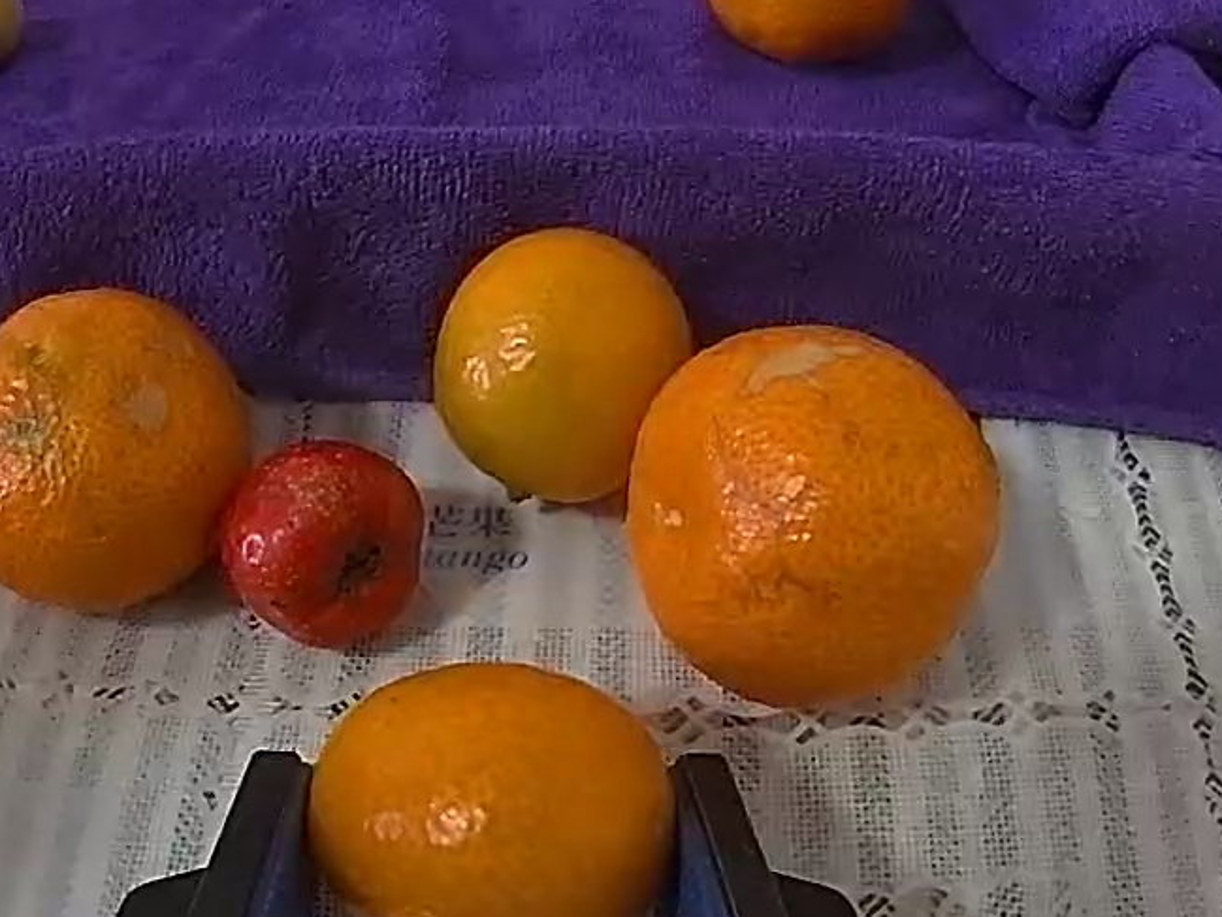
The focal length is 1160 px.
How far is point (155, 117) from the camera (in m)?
0.223
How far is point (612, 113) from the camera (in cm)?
21.1
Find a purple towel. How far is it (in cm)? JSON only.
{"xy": [345, 31], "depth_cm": 24.2}
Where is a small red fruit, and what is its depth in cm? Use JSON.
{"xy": [324, 524], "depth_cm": 13.3}
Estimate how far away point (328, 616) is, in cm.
13.6
